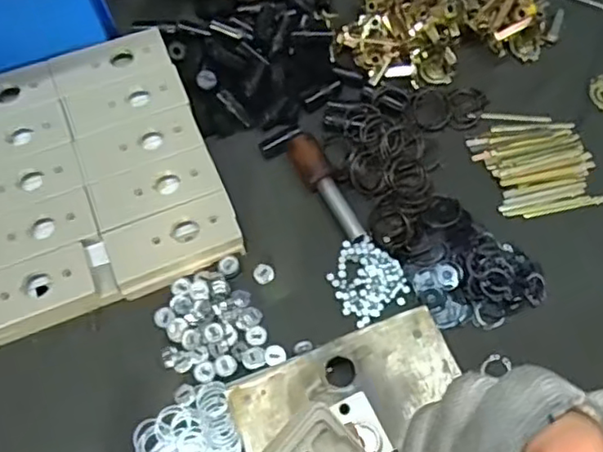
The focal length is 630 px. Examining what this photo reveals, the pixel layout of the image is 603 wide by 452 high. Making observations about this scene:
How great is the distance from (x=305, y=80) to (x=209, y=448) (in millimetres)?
302

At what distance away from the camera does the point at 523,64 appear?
1.771 ft

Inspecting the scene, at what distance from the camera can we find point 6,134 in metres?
0.504

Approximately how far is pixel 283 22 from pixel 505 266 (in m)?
0.280

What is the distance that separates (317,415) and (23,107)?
371mm

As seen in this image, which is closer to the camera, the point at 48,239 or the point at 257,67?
the point at 48,239

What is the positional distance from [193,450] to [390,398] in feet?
0.444

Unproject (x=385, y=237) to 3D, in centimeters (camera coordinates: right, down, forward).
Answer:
(6.4, 0.9, 47.2)

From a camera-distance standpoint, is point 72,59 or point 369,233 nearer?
point 369,233

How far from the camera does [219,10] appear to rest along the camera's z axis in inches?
22.00

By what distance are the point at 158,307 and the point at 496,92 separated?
1.078 feet

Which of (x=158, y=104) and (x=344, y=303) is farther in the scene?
(x=158, y=104)

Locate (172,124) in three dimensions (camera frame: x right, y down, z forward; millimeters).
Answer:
(-101, -80, 501)

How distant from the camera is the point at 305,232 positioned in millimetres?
483

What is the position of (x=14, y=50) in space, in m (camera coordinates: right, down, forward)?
(-0.232, -0.142, 0.525)

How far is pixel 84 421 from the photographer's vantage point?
434mm

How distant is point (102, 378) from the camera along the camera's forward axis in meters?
0.442

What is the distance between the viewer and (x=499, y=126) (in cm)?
51.5

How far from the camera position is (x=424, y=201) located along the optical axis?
48.4 centimetres

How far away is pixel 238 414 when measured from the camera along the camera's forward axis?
407 mm

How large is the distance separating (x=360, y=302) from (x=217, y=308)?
10.3cm
